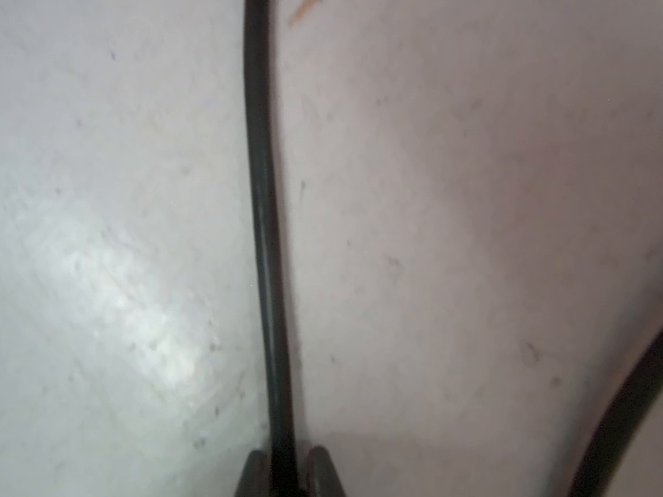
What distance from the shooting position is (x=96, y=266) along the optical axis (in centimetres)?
9.1

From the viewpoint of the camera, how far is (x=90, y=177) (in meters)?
0.090

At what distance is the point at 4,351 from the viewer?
9.0 cm

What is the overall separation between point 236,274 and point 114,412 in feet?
0.150

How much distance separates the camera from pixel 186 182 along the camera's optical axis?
92 millimetres

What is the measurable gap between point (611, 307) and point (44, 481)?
0.485ft

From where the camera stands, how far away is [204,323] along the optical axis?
94 millimetres

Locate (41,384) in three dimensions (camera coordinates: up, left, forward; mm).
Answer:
(-33, 75, 91)

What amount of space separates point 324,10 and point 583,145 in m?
0.068

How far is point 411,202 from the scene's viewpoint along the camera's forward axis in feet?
0.318

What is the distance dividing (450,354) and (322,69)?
7.2cm

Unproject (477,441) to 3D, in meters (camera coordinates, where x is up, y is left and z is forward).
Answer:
(-0.045, -0.035, 0.100)

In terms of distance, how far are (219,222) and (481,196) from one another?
64 millimetres

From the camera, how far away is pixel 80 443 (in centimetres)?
9.2

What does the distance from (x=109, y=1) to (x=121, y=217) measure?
5.0 cm

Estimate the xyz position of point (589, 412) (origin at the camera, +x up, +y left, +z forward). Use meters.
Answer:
(-0.037, -0.062, 0.102)

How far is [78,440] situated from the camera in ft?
0.302

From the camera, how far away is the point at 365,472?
0.323 ft
